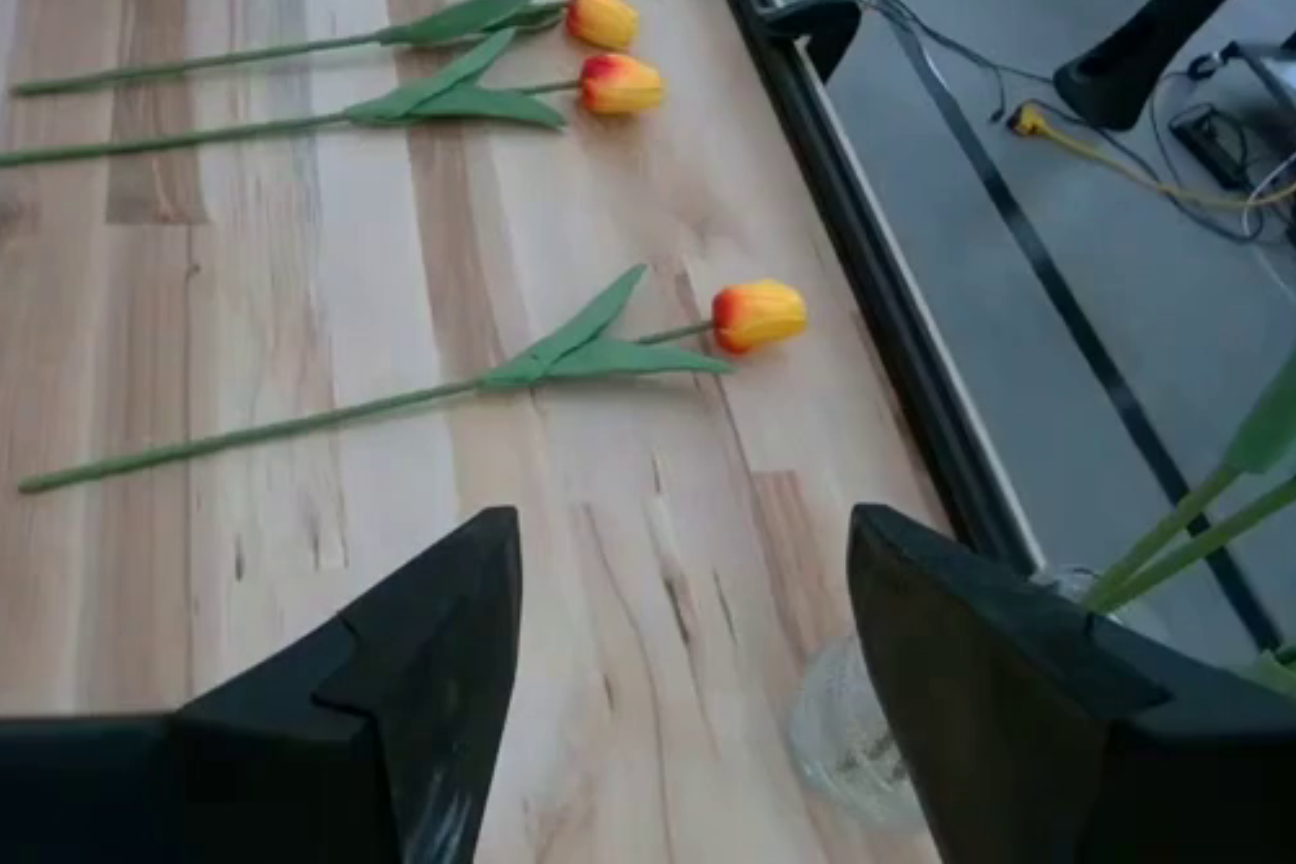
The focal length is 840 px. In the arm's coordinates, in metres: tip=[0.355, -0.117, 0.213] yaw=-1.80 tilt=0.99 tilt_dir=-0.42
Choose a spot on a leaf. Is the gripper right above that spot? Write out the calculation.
Leaf: pixel (461, 19)
Where the gripper would land: (460, 811)
Error right in the image ≈ -0.045 m
Error up in the image ≈ 0.388 m
Image right, in the arm's axes = (cos(yaw), sin(yaw)) = (cos(-1.80), sin(-1.80)) = (-0.227, -0.974)
Image up, in the arm's axes = (-sin(yaw), cos(yaw)) = (0.974, -0.227)
Move = error right · image right + error up · image up = -0.045 · (-0.227, -0.974) + 0.388 · (0.974, -0.227) = (0.388, -0.044) m
New position = tip + move = (0.355, -0.117) + (0.388, -0.044) = (0.743, -0.161) m
Distance to move = √(0.388² + (-0.044)²) = 0.390 m
Lined up (within 0.02 m)? 0.390 ≥ 0.02, so no
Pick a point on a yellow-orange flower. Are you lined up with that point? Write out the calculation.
Yellow-orange flower: pixel (761, 316)
Where the gripper would land: (460, 811)
Error right in the image ≈ 0.112 m
Error up in the image ≈ 0.209 m
Image right, in the arm's axes = (cos(yaw), sin(yaw)) = (cos(-1.80), sin(-1.80)) = (-0.227, -0.974)
Image up, in the arm's axes = (-sin(yaw), cos(yaw)) = (0.974, -0.227)
Move = error right · image right + error up · image up = 0.112 · (-0.227, -0.974) + 0.209 · (0.974, -0.227) = (0.178, -0.157) m
New position = tip + move = (0.355, -0.117) + (0.178, -0.157) = (0.533, -0.274) m
Distance to move = √(0.178² + (-0.157)²) = 0.237 m
Lined up (within 0.02 m)? 0.237 ≥ 0.02, so no
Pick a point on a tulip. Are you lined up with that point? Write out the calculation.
Tulip: pixel (624, 86)
Where the gripper would land: (460, 811)
Error right in the image ≈ 0.046 m
Error up in the image ≈ 0.353 m
Image right, in the arm's axes = (cos(yaw), sin(yaw)) = (cos(-1.80), sin(-1.80)) = (-0.227, -0.974)
Image up, in the arm's axes = (-sin(yaw), cos(yaw)) = (0.974, -0.227)
Move = error right · image right + error up · image up = 0.046 · (-0.227, -0.974) + 0.353 · (0.974, -0.227) = (0.333, -0.125) m
New position = tip + move = (0.355, -0.117) + (0.333, -0.125) = (0.688, -0.242) m
Distance to move = √(0.333² + (-0.125)²) = 0.356 m
Lined up (within 0.02 m)? 0.356 ≥ 0.02, so no
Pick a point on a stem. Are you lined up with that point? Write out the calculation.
Stem: pixel (1222, 477)
Where the gripper would land: (460, 811)
Error right in the image ≈ 0.147 m
Error up in the image ≈ 0.050 m
Image right, in the arm's axes = (cos(yaw), sin(yaw)) = (cos(-1.80), sin(-1.80)) = (-0.227, -0.974)
Image up, in the arm's axes = (-sin(yaw), cos(yaw)) = (0.974, -0.227)
Move = error right · image right + error up · image up = 0.147 · (-0.227, -0.974) + 0.050 · (0.974, -0.227) = (0.015, -0.155) m
New position = tip + move = (0.355, -0.117) + (0.015, -0.155) = (0.370, -0.272) m
Distance to move = √(0.015² + (-0.155)²) = 0.156 m
Lined up (within 0.02 m)? 0.156 ≥ 0.02, so no
